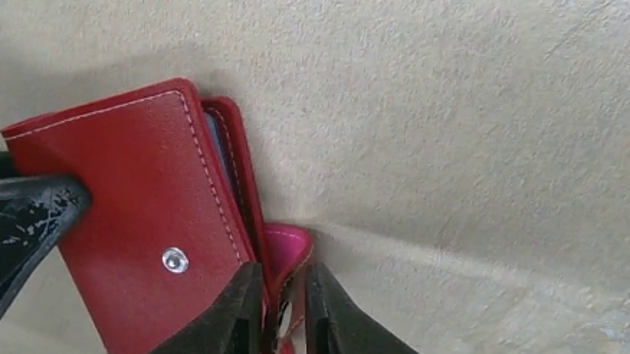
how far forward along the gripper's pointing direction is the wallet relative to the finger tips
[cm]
2.1 centimetres
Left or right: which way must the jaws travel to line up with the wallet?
left
